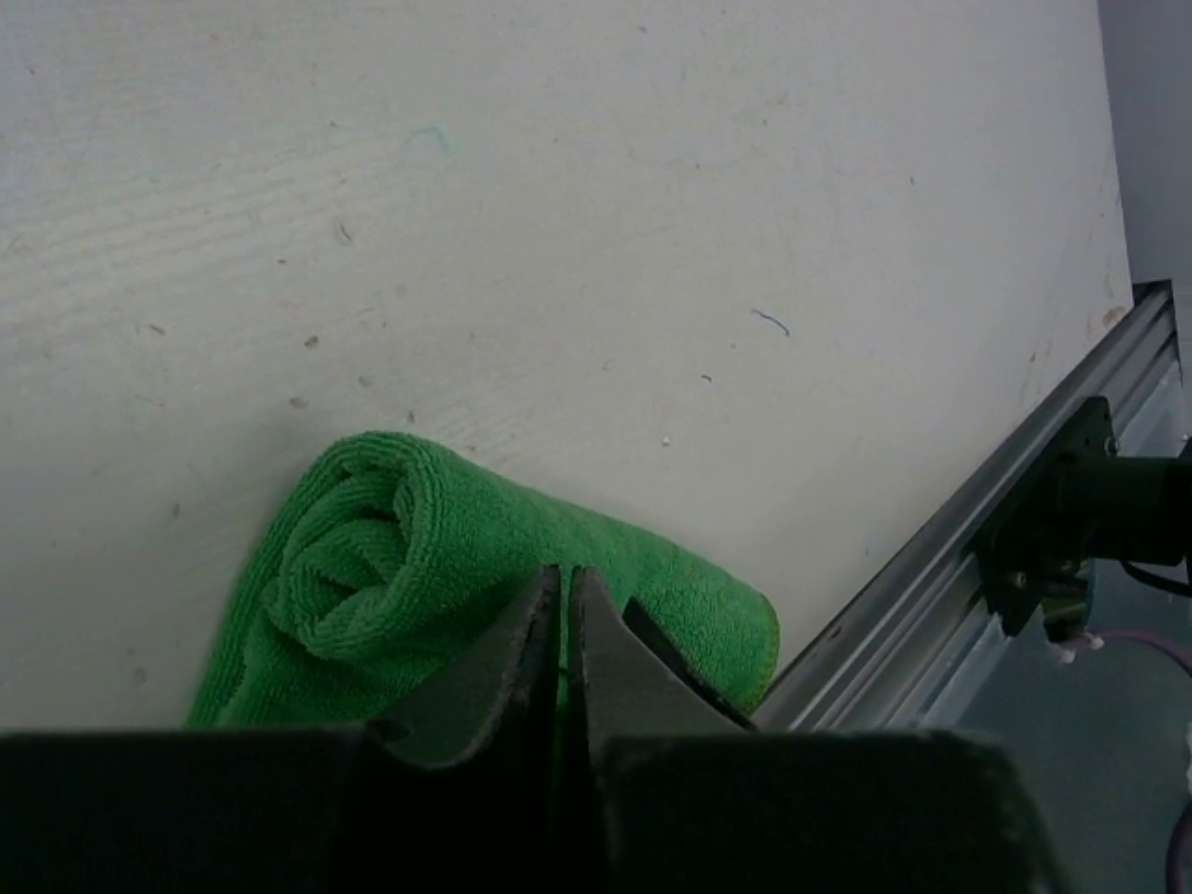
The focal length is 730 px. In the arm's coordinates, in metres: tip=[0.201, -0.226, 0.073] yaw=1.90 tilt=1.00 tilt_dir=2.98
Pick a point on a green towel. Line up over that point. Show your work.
Green towel: pixel (399, 544)
Spot straight below the gripper: (534, 564)
Gap right in the image ≈ -0.027 m
Gap up in the image ≈ 0.005 m
Image right, in the arm's axes = (cos(yaw), sin(yaw)) = (cos(1.90), sin(1.90)) = (-0.323, 0.946)
Image up, in the arm's axes = (-sin(yaw), cos(yaw)) = (-0.946, -0.323)
Move = gap right × image right + gap up × image up = -0.027 × (-0.323, 0.946) + 0.005 × (-0.946, -0.323) = (0.004, -0.027) m
New position = tip + move = (0.201, -0.226) + (0.004, -0.027) = (0.205, -0.253) m
Distance to move = √(0.004² + (-0.027)²) = 0.027 m
Lined up before moving (within 0.02 m)? 0.027 ≥ 0.02, so no
